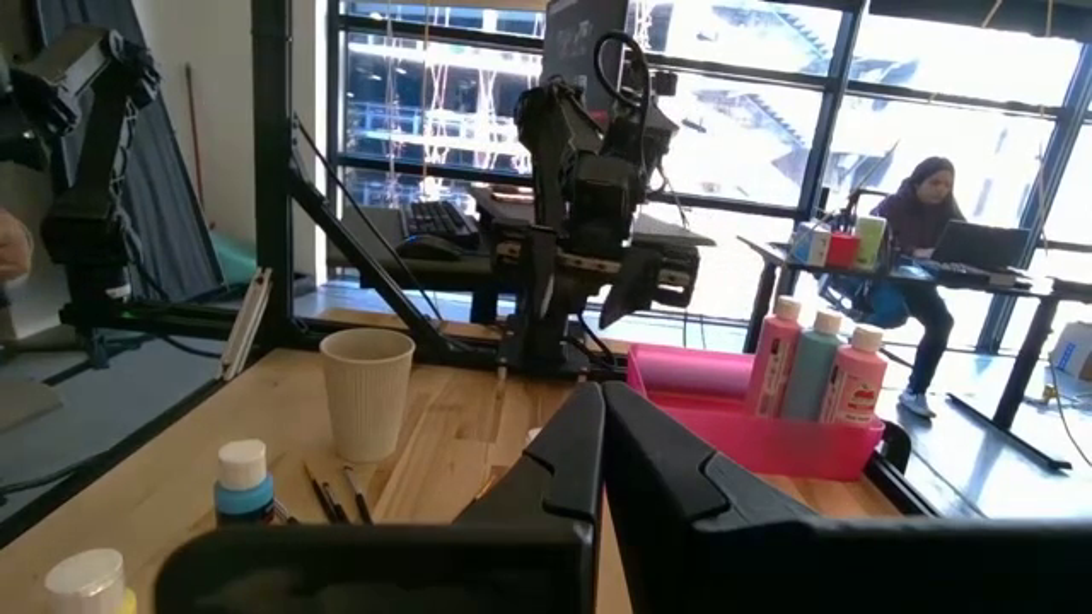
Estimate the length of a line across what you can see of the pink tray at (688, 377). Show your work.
True size ≈ 28.8 cm
Edge pixels: (630, 355), (863, 468)
Size in the image = √((863 - 630)² + (468 - 355)²) = 259 px
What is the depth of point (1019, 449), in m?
2.546
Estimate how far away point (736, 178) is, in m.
3.515
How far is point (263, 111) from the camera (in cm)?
64.3
